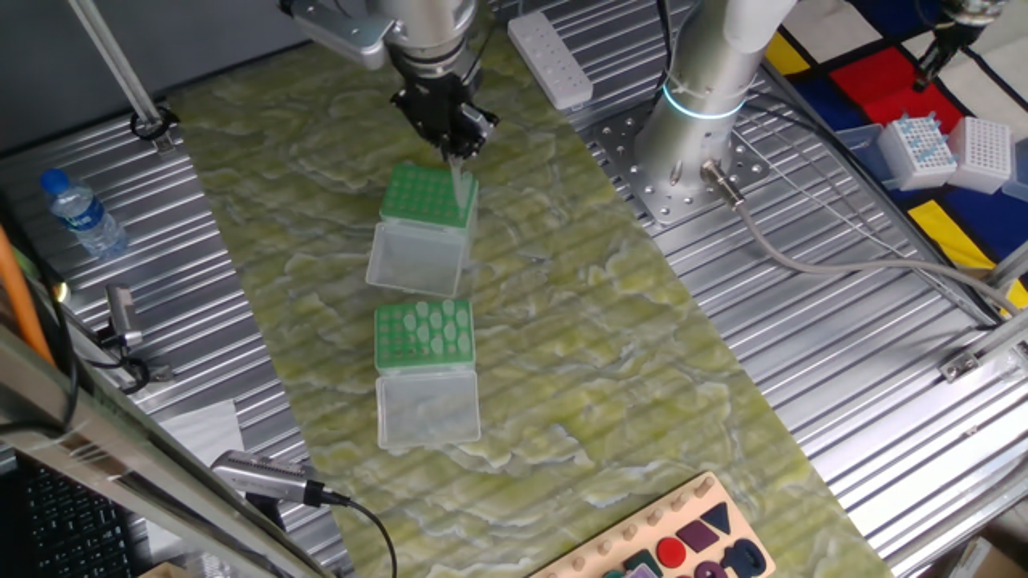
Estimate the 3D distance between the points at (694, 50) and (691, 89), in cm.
6.2
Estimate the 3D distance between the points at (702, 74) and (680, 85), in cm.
4.7
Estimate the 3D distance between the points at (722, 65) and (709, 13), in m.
0.076
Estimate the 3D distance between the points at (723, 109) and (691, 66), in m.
0.092
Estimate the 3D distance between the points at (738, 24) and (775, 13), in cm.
5.1
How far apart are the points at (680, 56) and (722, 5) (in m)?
0.126
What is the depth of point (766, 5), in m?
0.893
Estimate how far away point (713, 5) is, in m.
0.919
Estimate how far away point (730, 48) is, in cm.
95.9
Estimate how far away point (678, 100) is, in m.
1.074
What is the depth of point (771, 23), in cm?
93.4
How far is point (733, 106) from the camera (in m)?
1.070
